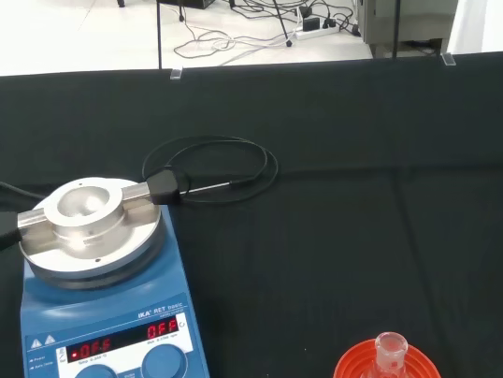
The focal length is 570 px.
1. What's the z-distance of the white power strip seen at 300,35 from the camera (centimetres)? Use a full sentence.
The distance from the camera to the white power strip seen at 300,35 is 294.3 cm.
